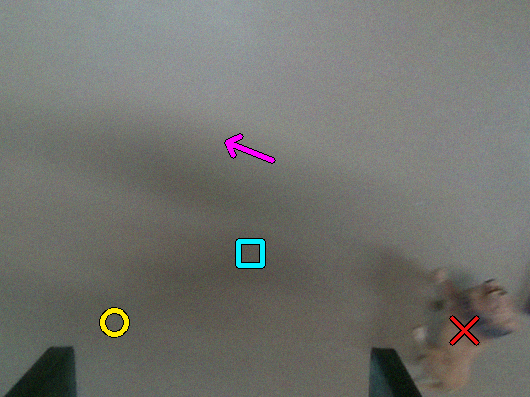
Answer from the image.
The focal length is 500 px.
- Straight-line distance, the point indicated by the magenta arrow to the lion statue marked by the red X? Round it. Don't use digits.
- twenty-one centimetres
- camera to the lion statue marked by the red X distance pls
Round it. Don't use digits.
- thirty-five centimetres
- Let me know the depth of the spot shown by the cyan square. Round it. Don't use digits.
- thirty-seven centimetres
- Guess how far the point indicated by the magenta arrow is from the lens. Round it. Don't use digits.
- thirty-five centimetres
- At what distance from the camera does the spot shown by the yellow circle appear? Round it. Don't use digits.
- thirty-seven centimetres
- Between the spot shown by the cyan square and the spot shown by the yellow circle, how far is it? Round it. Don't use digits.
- eleven centimetres
